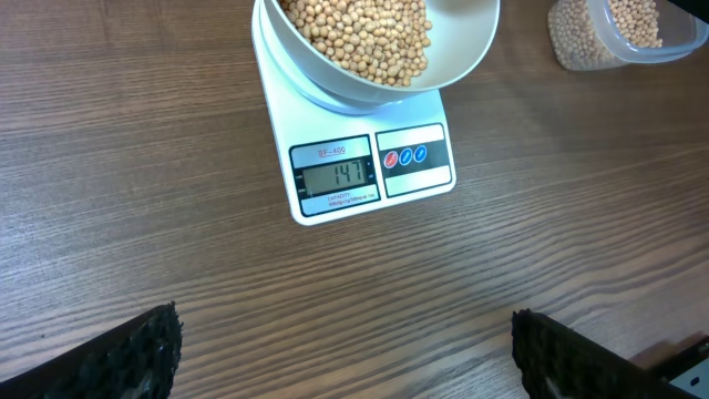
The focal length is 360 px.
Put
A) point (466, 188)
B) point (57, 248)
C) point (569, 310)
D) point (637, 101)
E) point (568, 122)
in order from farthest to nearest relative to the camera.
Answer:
point (637, 101) → point (568, 122) → point (569, 310) → point (466, 188) → point (57, 248)

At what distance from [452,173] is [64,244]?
298 mm

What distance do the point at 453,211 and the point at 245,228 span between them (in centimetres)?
18.7

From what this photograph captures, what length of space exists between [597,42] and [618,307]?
0.283m

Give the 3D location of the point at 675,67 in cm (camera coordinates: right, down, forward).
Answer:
(43.0, -18.0, 48.1)

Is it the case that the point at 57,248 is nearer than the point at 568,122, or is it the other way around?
the point at 57,248

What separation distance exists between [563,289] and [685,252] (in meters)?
0.208

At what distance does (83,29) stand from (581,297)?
503 mm

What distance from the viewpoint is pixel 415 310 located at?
313mm

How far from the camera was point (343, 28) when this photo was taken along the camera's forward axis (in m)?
0.253

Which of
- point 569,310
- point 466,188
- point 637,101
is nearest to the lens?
point 466,188

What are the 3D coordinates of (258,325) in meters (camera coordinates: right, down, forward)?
(-0.073, 0.094, 0.269)

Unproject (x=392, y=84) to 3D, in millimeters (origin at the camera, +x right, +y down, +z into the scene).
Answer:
(27, -88, 274)

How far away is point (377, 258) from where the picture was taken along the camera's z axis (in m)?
0.306

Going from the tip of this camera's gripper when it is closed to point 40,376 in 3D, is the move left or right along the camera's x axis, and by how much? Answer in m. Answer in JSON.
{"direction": "left", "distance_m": 0.051}

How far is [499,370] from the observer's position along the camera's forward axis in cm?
33.3

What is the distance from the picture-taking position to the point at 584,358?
0.071m

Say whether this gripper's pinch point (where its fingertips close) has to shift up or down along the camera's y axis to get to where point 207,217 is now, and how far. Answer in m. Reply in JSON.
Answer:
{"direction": "up", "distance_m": 0.021}

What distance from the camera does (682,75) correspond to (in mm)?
484

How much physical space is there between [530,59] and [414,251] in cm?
25.6

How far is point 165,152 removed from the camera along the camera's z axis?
0.262 m

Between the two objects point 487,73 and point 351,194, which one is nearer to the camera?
point 351,194

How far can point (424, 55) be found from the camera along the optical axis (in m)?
0.294

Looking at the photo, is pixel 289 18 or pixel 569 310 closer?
pixel 289 18

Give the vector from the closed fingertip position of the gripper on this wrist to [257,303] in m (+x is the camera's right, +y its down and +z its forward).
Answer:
(-0.074, 0.044, 0.175)

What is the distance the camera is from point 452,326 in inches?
12.70

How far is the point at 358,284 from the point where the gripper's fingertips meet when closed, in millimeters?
206
